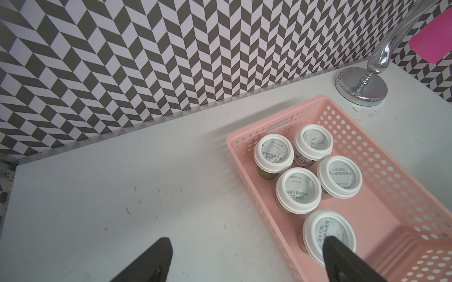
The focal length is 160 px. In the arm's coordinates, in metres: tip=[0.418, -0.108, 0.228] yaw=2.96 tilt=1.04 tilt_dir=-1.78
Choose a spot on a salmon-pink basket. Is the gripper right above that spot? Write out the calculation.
Salmon-pink basket: pixel (399, 219)
Where the gripper would land: (233, 251)
Offset right in the picture ~ 0.320 m
Offset up in the picture ~ 0.049 m
Picture right, in the arm's axes = (cos(yaw), sin(yaw)) = (cos(2.96), sin(2.96)) = (-0.984, 0.181)
Picture up, in the arm's axes = (-sin(yaw), cos(yaw)) = (-0.181, -0.984)
Move = offset right * picture right + offset up * picture up = 0.320 * (-0.984, 0.181) + 0.049 * (-0.181, -0.984) = (-0.324, 0.010) m
Goal = tip + move = (0.418, -0.108) + (-0.324, 0.010) = (0.094, -0.098) m
Length of the move = sqrt((-0.324)**2 + 0.010**2) = 0.324 m
Lined up (within 0.02 m)? 0.324 >= 0.02, so no
